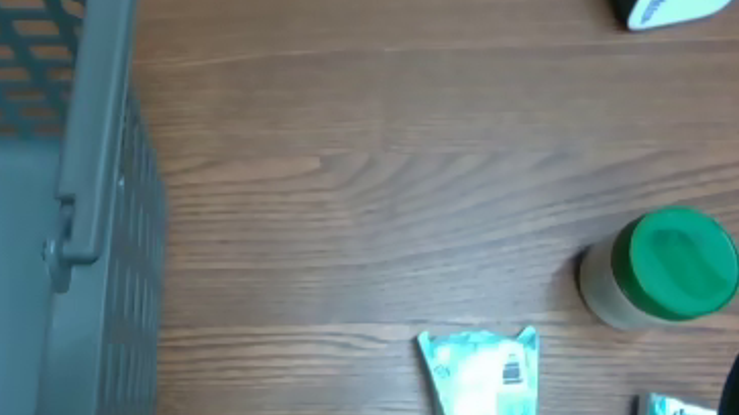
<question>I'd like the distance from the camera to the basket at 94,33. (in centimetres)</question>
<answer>21.0 cm</answer>
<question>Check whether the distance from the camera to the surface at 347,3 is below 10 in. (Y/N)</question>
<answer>N</answer>
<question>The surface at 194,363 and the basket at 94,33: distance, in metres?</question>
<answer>0.290 m</answer>
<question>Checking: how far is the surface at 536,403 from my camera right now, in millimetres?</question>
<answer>458 mm</answer>
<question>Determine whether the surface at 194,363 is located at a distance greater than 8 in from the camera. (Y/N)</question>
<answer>Y</answer>
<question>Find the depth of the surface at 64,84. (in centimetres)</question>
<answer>38.7 cm</answer>
